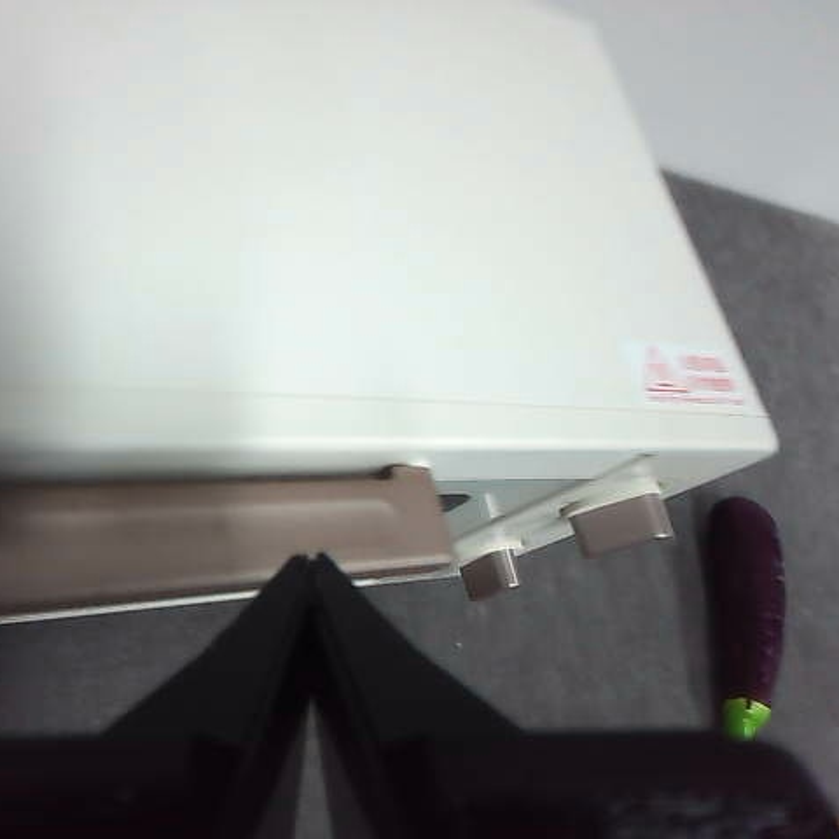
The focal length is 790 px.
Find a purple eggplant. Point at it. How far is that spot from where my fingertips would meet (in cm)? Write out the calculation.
Where the fingertips would meet: pixel (314, 611), depth ≈ 12.3 cm
Purple eggplant: pixel (743, 563), depth ≈ 52.4 cm
Forward = object depth − fingertip depth = 52.4 − 12.3 = 40.1 cm
Right of the fingertips ≈ 28.5 cm
Down from the fingertips ≈ 6.4 cm
Straight-line distance = √(forward² + right² + down²) = √(40.1² + 28.5² + 6.4²) = 49.6 cm
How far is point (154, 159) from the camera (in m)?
0.202
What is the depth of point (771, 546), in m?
0.531
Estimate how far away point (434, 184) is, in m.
0.251
